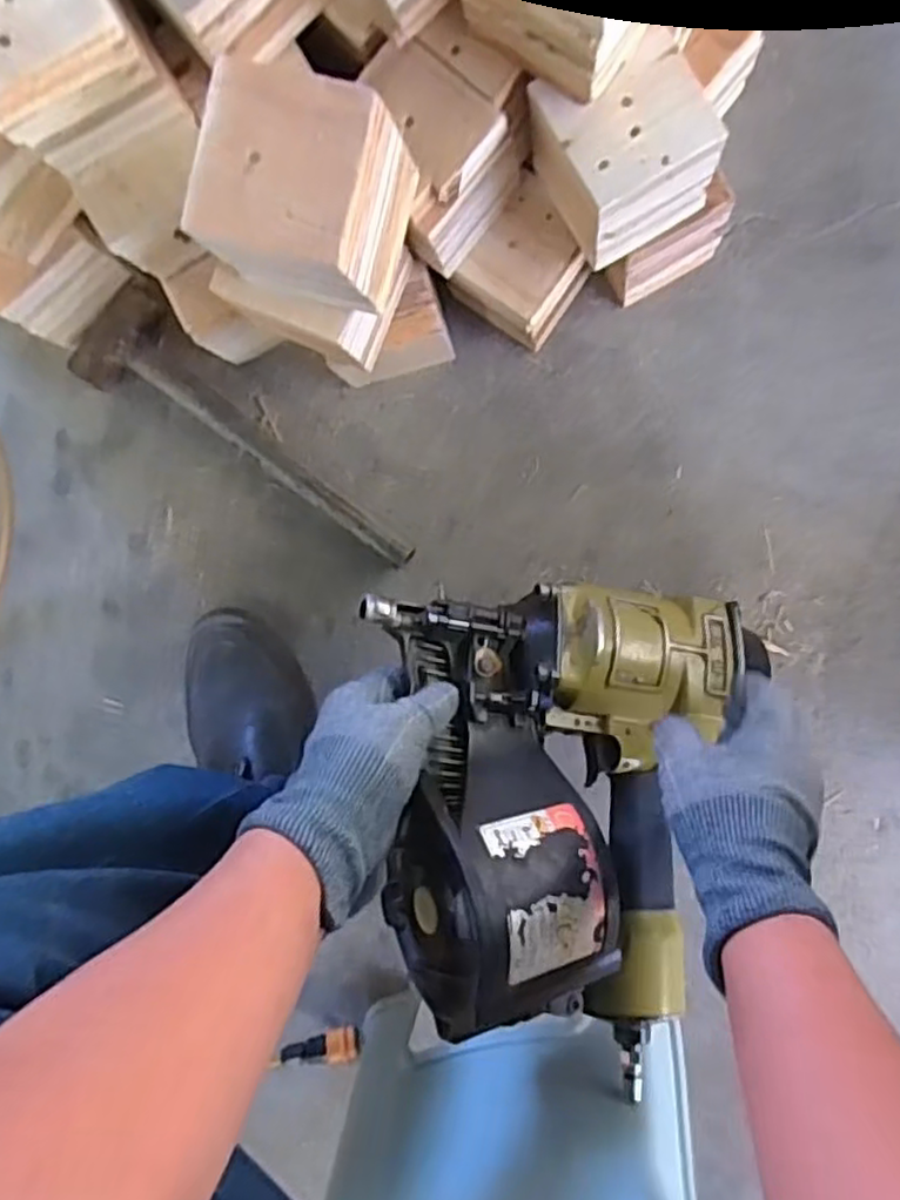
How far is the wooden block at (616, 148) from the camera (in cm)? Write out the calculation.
Edge pixels: (532, 81), (634, 251)
True size ≈ 13.4 cm
Size in the image = √((634 - 532)² + (251 - 81)²) = 198 px
Focal length ≈ 790 px
Depth = focal length · true size / size in the image = 790 · 13.4 / 198 = 53.5 cm
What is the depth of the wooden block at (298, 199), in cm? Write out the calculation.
Edge pixels: (326, 75), (280, 291)
True size ≈ 12.7 cm
Size in the image = √((326 - 280)² + (291 - 75)²) = 221 px
Depth = focal length · true size / size in the image = 790 · 12.7 / 221 = 45.4 cm
